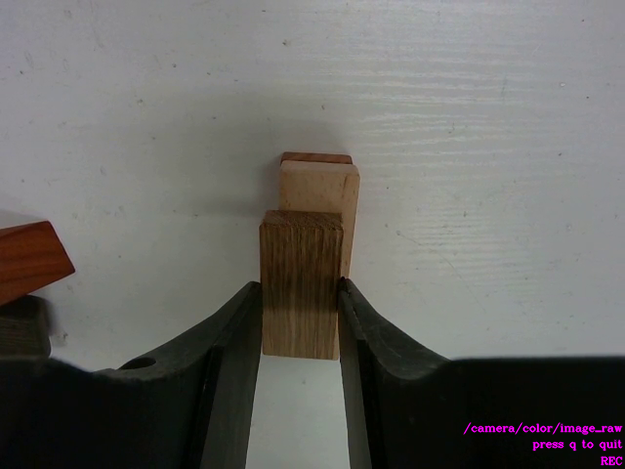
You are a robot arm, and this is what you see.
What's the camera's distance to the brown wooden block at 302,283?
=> 5.5 in
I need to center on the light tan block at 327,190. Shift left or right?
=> Right
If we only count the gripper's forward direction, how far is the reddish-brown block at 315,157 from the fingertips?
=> 1.9 in
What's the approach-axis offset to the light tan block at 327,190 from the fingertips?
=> 0.9 in
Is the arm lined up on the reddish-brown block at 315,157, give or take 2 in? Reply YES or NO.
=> YES
